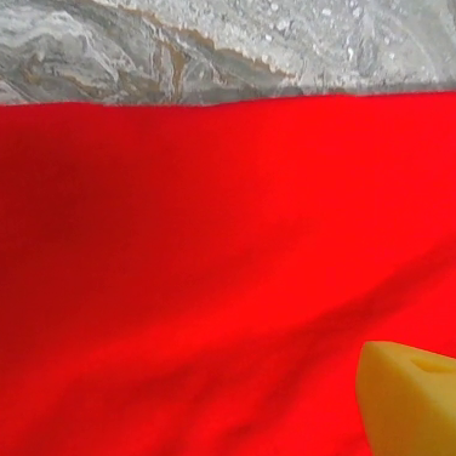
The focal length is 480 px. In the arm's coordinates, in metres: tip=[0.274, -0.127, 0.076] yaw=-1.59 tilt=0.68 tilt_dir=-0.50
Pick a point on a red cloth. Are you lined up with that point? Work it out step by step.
Red cloth: at (234, 262)
Where the gripper would land if lowered vertically: (107, 327)
Gap right in the picture ≈ 0.045 m
Gap up in the picture ≈ 0.020 m
Picture right, in the arm's axes = (cos(yaw), sin(yaw)) = (cos(-1.59), sin(-1.59)) = (-0.019, -1.000)
Picture up, in the arm's axes = (-sin(yaw), cos(yaw)) = (1.000, -0.019)
Move = gap right × picture right + gap up × picture up = 0.045 × (-0.019, -1.000) + 0.020 × (1.000, -0.019) = (0.019, -0.045) m
Goal = tip + move = (0.274, -0.127) + (0.019, -0.045) = (0.293, -0.172) m
Length of the move = √(0.019² + (-0.045)²) = 0.049 m
Lined up (within 0.02 m)? 0.049 ≥ 0.02, so no
